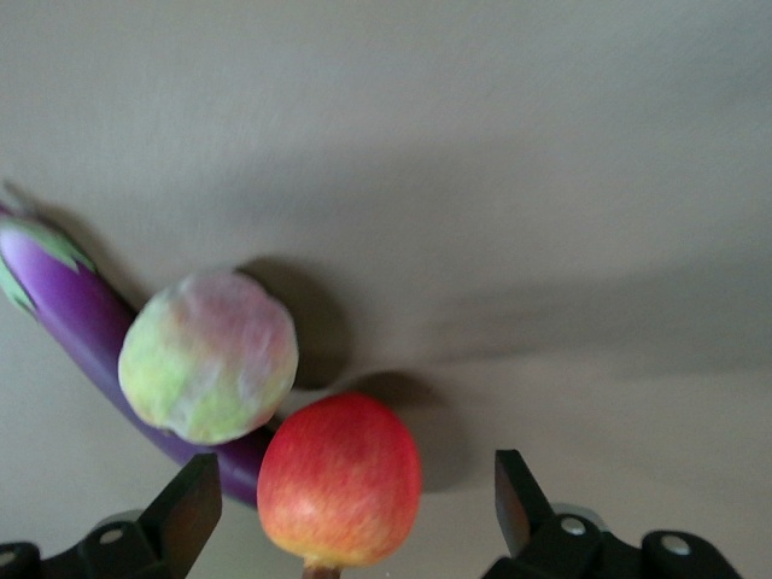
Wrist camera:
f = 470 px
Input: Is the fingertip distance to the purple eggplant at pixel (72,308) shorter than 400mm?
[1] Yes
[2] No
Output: [1] Yes
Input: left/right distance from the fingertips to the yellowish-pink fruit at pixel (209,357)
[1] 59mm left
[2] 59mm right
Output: [1] 59mm left
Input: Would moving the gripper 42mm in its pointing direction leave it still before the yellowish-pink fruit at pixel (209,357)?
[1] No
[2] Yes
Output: [1] No
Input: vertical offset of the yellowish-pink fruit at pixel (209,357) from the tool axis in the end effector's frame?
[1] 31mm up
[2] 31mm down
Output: [1] 31mm up
